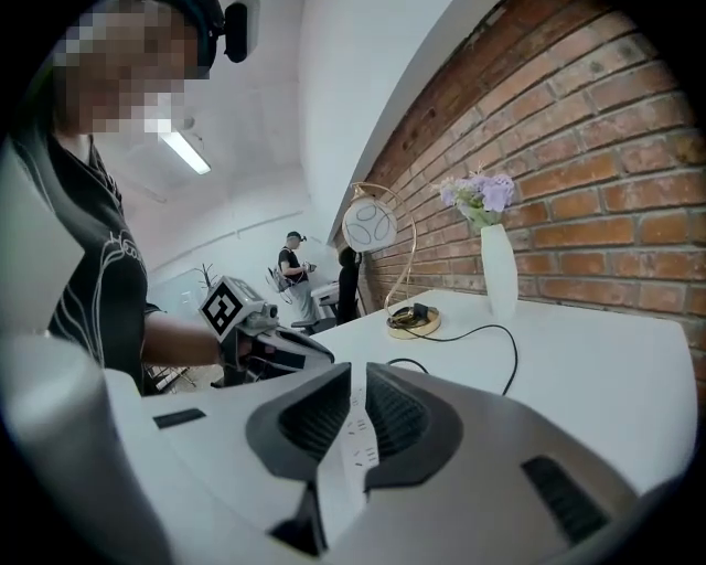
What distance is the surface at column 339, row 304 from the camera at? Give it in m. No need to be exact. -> 1.3 metres
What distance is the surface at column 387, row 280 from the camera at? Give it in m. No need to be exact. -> 1.2 metres
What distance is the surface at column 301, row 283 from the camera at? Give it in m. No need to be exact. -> 2.3 metres
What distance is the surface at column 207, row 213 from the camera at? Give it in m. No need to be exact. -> 2.4 metres
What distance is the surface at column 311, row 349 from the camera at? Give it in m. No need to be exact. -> 0.2 metres
